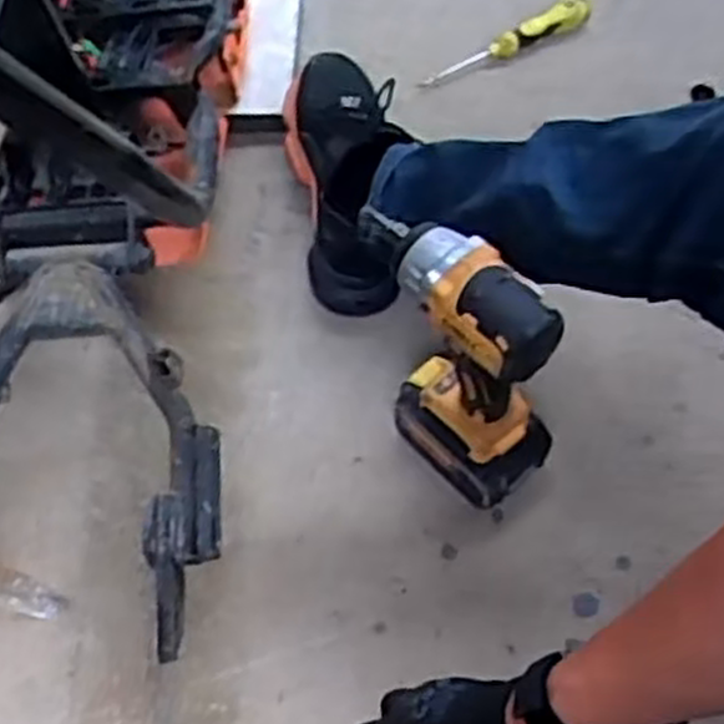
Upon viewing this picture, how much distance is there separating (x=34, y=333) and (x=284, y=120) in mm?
375

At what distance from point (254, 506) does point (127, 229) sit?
0.855 ft

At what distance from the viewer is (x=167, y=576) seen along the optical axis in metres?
0.726

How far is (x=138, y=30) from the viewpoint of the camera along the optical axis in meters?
1.010

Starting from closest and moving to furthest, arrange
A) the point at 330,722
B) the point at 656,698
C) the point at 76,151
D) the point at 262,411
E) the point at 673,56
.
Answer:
the point at 656,698, the point at 76,151, the point at 330,722, the point at 262,411, the point at 673,56

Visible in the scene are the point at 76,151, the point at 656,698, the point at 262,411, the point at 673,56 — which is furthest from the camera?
the point at 673,56

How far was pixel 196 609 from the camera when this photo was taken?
32.22 inches

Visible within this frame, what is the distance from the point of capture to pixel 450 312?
654 mm

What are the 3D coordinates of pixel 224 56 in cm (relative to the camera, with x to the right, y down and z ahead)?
(-13.8, -30.5, 100.1)

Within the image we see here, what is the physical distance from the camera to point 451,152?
815 mm

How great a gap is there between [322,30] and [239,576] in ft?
2.009

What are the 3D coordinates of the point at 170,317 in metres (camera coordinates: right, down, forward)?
(-0.184, -0.043, 0.944)

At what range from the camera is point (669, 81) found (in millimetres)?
1085

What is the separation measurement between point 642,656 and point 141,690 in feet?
1.459

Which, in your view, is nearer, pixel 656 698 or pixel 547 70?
pixel 656 698

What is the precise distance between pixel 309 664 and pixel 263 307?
35.3cm

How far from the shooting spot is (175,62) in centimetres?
96.7

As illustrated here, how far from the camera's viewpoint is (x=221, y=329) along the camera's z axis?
951 mm

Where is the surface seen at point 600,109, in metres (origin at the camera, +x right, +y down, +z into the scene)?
(0.260, -0.276, 1.100)

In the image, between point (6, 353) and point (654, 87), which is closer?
point (6, 353)

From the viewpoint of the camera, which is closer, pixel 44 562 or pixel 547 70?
pixel 44 562

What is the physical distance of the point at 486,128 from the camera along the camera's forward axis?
3.572 feet

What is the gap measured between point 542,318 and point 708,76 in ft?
1.920
